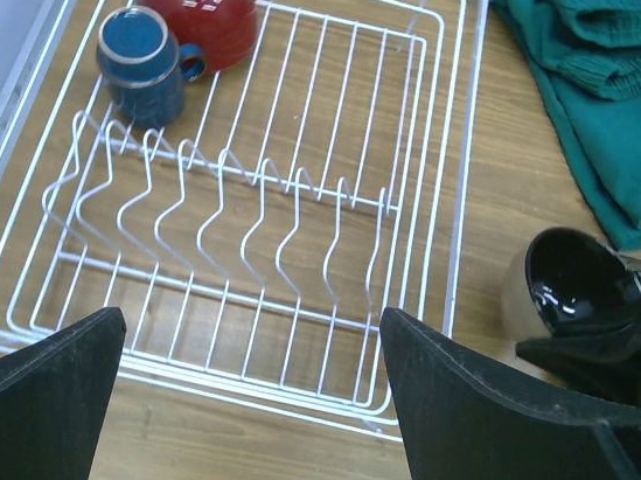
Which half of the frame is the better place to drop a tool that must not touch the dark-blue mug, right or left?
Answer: right
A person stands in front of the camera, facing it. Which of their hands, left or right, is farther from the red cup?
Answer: left
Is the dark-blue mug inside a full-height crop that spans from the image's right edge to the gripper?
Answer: no
